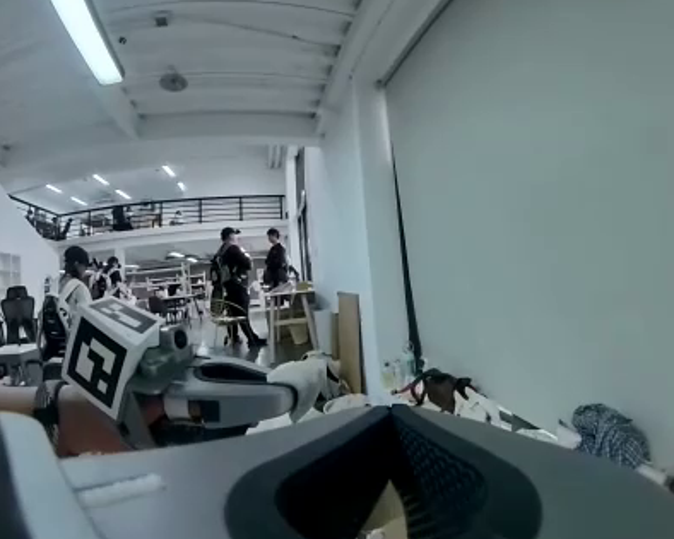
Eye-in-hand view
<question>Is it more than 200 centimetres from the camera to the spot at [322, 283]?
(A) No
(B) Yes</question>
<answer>B</answer>
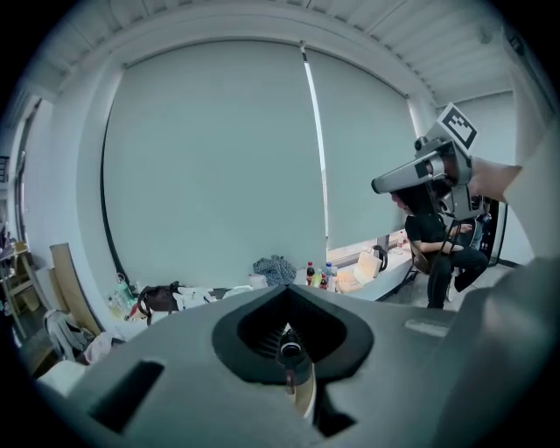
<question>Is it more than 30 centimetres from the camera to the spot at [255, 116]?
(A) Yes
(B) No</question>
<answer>A</answer>
